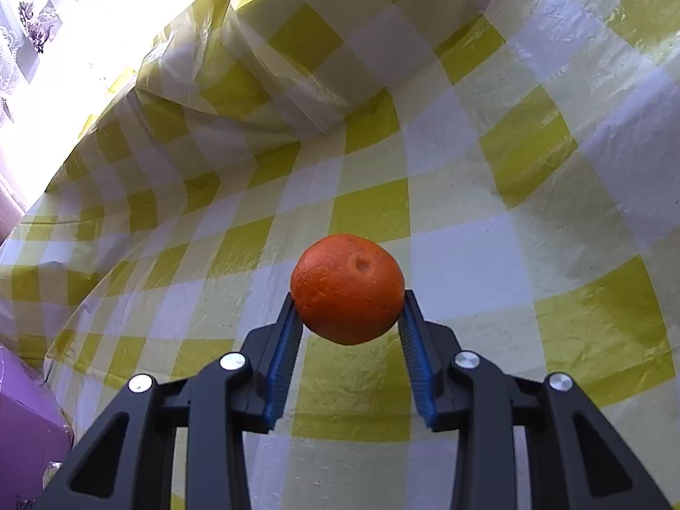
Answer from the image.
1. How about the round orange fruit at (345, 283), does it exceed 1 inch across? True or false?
True
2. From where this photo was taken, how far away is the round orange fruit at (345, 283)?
100 millimeters
